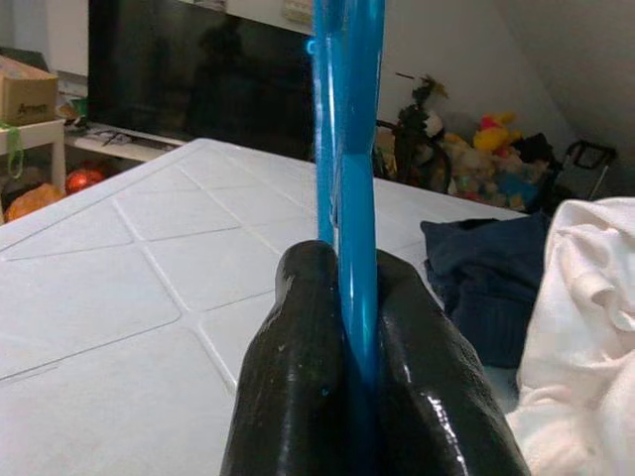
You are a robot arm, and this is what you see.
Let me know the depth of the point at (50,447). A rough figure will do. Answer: 16 cm
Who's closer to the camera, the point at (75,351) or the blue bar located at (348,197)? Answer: the blue bar located at (348,197)
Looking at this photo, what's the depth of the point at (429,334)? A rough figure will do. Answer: 6 cm
